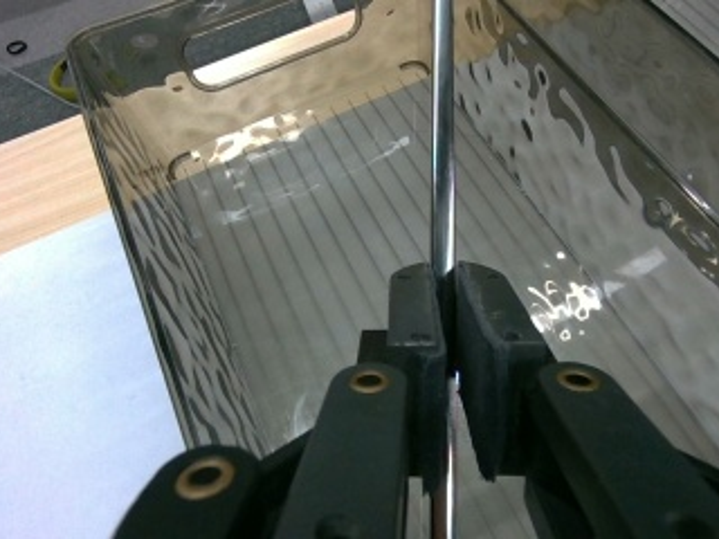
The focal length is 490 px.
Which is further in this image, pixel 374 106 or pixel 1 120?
pixel 1 120

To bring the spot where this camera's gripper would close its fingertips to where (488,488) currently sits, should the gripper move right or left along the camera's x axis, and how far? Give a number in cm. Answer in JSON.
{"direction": "right", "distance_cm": 2.7}

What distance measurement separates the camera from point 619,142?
15.0 cm

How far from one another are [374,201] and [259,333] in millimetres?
80

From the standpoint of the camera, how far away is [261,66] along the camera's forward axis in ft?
0.785

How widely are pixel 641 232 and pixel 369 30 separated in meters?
0.165

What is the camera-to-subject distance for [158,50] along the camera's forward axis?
217mm

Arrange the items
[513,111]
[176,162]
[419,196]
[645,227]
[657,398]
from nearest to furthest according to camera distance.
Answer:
1. [645,227]
2. [657,398]
3. [513,111]
4. [419,196]
5. [176,162]

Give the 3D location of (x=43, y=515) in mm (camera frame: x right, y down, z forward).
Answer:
(-115, 91, 189)

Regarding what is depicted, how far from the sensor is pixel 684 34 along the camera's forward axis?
0.159 m

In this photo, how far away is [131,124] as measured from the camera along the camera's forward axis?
227mm

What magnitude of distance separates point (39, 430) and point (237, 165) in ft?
0.463

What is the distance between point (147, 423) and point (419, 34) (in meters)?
0.222

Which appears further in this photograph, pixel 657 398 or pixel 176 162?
pixel 176 162

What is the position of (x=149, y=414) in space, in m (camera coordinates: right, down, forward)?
(-0.082, 0.057, 0.200)

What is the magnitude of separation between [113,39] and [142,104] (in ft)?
0.099

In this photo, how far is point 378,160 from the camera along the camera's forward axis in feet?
0.792

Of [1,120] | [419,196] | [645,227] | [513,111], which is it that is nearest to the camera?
[645,227]

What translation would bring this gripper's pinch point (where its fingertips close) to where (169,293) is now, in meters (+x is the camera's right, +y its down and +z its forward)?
(-0.079, 0.000, 0.047)

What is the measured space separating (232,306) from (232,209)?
50 mm

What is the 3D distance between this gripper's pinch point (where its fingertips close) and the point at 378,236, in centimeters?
11.3

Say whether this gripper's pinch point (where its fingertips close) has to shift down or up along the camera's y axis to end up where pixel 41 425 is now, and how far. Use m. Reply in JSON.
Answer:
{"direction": "down", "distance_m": 0.054}

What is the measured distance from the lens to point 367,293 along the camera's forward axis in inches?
8.31

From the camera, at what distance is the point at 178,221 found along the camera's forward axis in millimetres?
226

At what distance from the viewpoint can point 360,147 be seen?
0.247m

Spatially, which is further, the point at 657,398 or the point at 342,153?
the point at 342,153

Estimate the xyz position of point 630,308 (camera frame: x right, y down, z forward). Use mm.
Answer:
(107, 16, 184)
